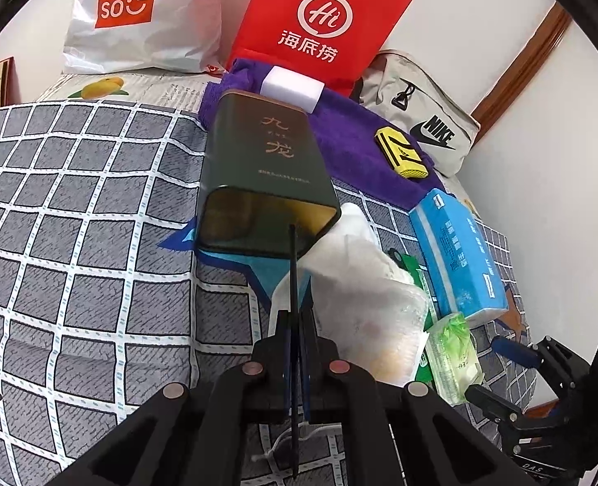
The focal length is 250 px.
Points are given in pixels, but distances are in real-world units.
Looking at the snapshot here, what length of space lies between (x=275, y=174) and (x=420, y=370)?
0.184 meters

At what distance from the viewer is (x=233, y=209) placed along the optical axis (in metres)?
0.131

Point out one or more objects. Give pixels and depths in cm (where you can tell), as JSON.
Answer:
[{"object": "dark tin", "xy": [262, 177], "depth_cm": 12.8}, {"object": "bed", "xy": [70, 214]}, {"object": "white block", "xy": [293, 87], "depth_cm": 29.7}]

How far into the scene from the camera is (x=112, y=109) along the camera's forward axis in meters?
0.162

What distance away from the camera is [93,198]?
0.133m

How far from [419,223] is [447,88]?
545mm

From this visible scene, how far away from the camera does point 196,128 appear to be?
0.672ft

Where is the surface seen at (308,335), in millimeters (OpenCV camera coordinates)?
(4, 36, 94)

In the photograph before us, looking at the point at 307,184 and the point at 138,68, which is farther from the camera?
the point at 138,68

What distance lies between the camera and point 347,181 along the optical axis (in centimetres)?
26.9

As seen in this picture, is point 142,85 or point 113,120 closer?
point 113,120

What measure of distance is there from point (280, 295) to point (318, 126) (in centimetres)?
27.4

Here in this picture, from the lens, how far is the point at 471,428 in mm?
44

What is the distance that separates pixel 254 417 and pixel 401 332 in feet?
0.352

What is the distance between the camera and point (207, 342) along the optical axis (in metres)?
0.125

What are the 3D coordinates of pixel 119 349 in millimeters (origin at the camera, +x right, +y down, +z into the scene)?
(-92, 54, 97)

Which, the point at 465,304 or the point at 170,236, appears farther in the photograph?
the point at 465,304

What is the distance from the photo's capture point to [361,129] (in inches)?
15.41
